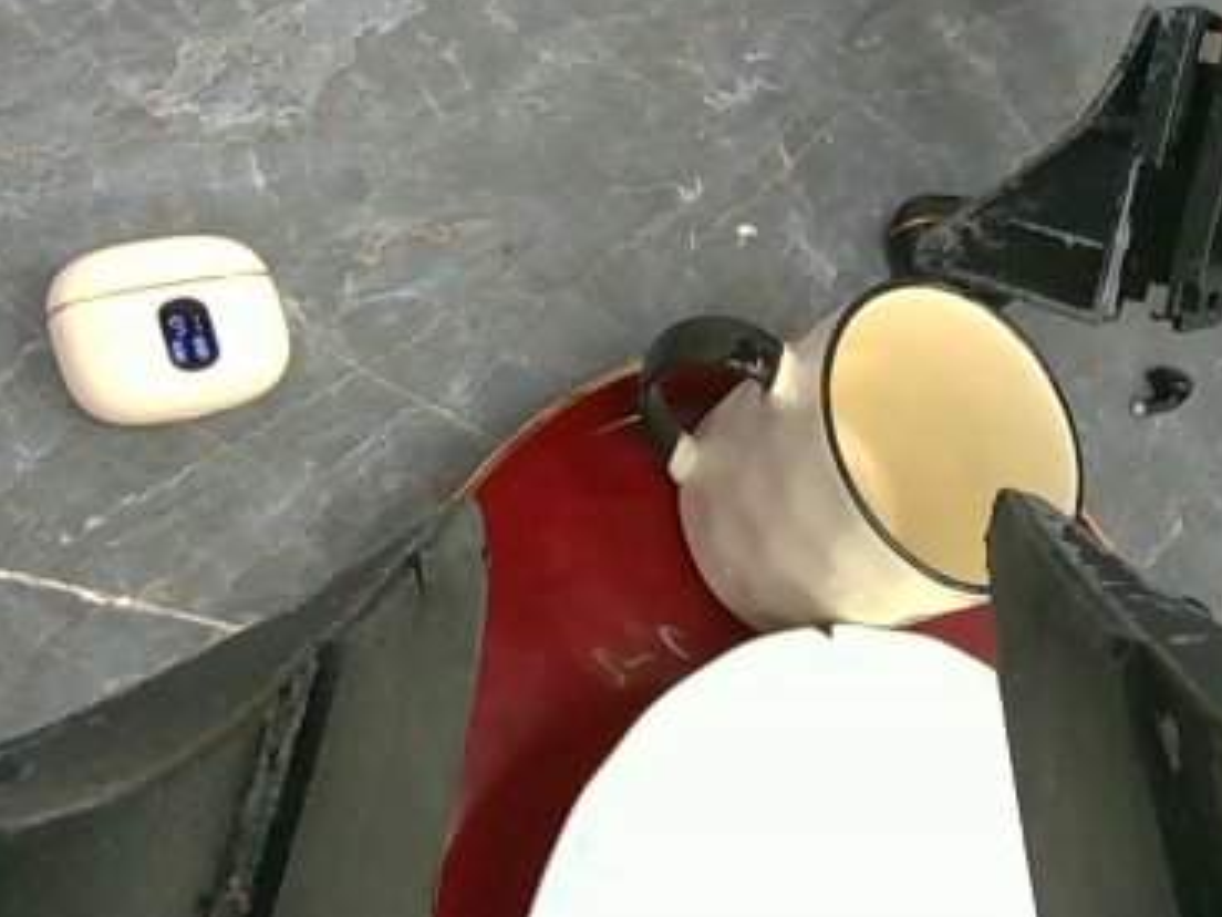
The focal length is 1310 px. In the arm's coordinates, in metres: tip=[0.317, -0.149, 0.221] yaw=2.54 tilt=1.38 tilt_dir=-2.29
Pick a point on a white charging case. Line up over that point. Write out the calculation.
White charging case: at (171, 333)
Spot straight below the gripper: (305, 781)
Offset right in the image ≈ -0.052 m
Offset up in the image ≈ 0.095 m
Image right, in the arm's axes = (cos(yaw), sin(yaw)) = (cos(2.54), sin(2.54)) = (-0.824, 0.566)
Image up, in the arm's axes = (-sin(yaw), cos(yaw)) = (-0.566, -0.824)
Move = offset right * image right + offset up * image up = -0.052 * (-0.824, 0.566) + 0.095 * (-0.566, -0.824) = (-0.011, -0.108) m
Target = tip + move = (0.317, -0.149) + (-0.011, -0.108) = (0.306, -0.257) m
Length of the move = sqrt((-0.011)^2 + (-0.108)^2) = 0.109 m
Already lined up (within 0.02 m)? 0.109 >= 0.02, so no
